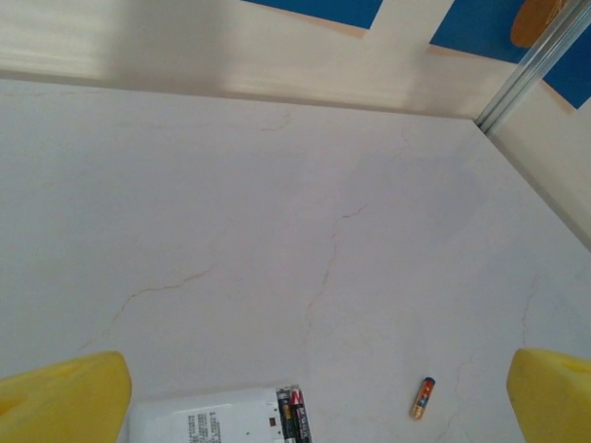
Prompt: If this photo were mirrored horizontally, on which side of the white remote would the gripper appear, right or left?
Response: Left

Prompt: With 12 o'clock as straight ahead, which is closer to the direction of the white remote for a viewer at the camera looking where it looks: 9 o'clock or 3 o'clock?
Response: 9 o'clock

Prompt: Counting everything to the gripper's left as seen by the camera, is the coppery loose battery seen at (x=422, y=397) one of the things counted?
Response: No

